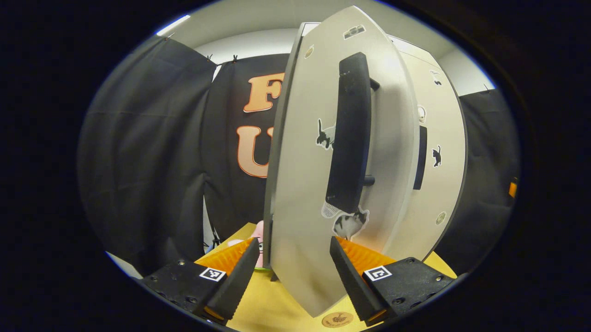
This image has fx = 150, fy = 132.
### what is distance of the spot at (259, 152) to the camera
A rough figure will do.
79 cm

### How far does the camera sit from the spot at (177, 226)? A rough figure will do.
62 cm

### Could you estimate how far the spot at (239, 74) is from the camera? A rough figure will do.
79 cm

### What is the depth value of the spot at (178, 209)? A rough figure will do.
65 cm

